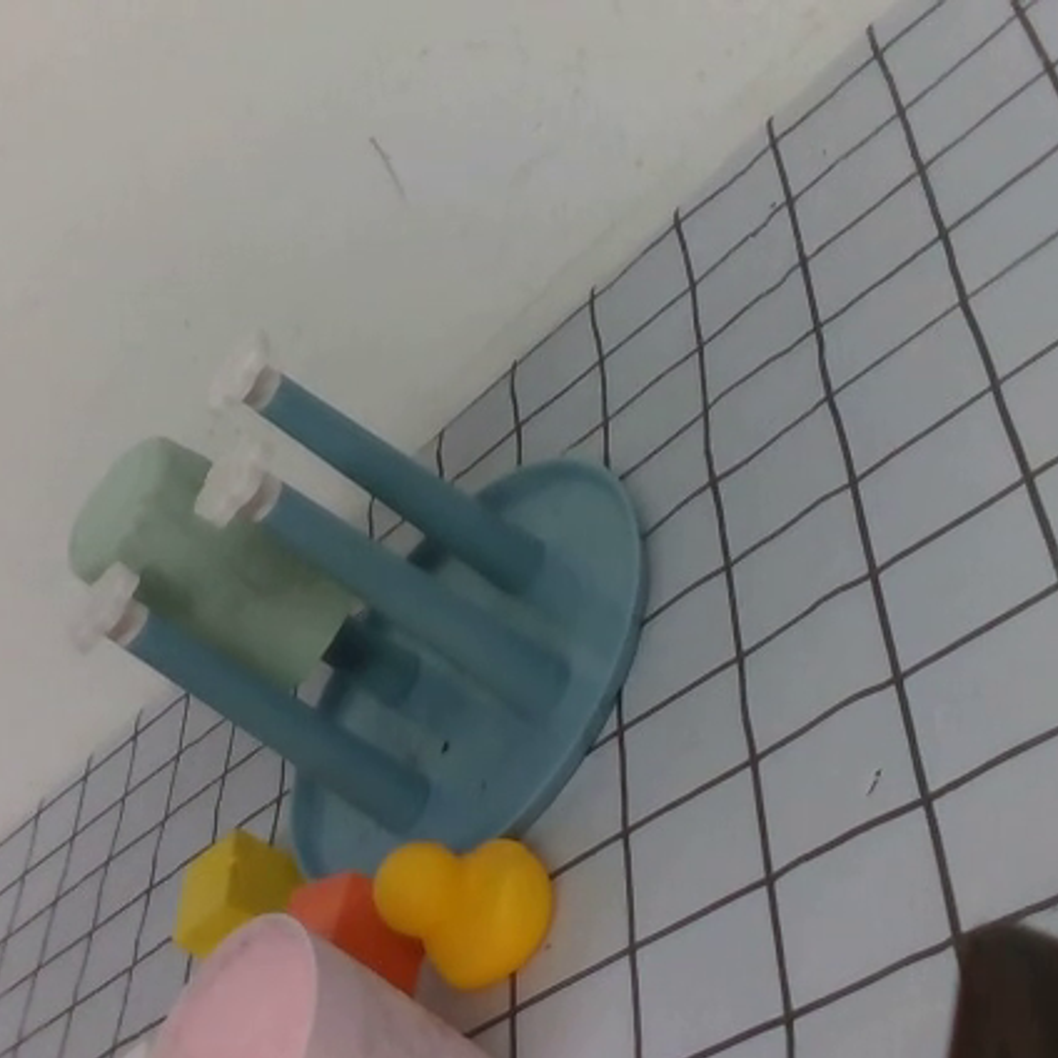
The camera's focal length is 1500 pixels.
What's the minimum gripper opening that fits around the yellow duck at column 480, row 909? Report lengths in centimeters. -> 4.7 cm.
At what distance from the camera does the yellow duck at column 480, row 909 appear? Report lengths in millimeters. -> 419 mm.
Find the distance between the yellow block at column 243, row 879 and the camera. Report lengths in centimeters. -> 52.3 cm.
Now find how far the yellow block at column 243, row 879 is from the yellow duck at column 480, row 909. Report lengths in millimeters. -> 131 mm.
